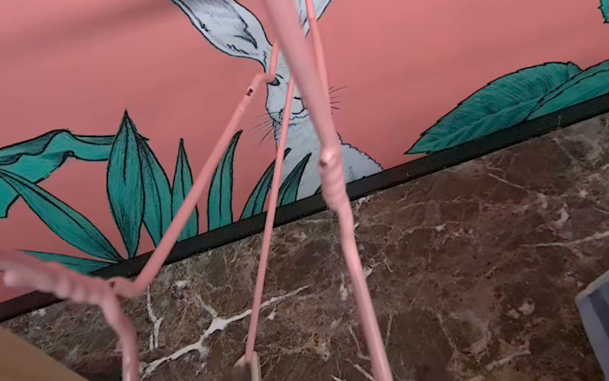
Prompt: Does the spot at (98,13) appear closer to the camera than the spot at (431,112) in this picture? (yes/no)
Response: yes

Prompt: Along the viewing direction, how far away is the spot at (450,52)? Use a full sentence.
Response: From the lens, the spot at (450,52) is about 19.3 inches away.

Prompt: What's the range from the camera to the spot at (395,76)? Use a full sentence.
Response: From the viewpoint of this photo, the spot at (395,76) is 19.6 inches away.

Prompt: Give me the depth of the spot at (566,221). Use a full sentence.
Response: The spot at (566,221) has a depth from the camera of 19.2 inches.

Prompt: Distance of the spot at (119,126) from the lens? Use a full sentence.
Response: From the viewpoint of this photo, the spot at (119,126) is 18.4 inches away.

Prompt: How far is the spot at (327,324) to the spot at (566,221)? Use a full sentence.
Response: From the spot at (327,324) to the spot at (566,221) it is 10.5 inches.

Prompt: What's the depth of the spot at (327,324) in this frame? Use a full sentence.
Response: The camera is separated from the spot at (327,324) by 19.3 inches.

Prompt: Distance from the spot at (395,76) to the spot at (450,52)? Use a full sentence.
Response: Measured in 3D, the distance from the spot at (450,52) to the spot at (395,76) is 2.5 inches.

